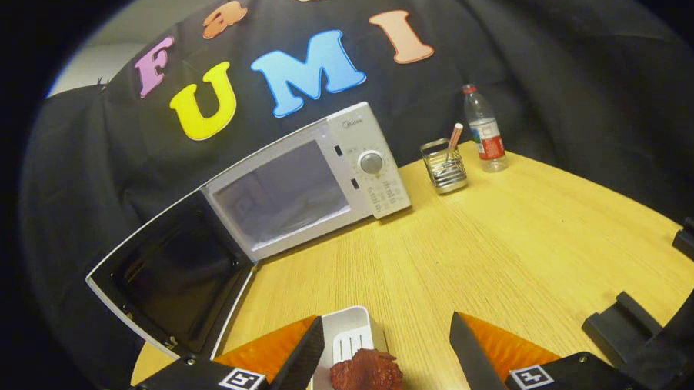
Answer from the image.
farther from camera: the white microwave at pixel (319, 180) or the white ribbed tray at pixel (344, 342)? Farther: the white microwave
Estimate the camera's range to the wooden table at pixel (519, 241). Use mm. It's 248mm away.
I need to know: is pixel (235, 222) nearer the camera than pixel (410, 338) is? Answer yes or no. no
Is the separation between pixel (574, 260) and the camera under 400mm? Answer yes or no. yes
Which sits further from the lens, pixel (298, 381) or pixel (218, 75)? Pixel (218, 75) is further away.
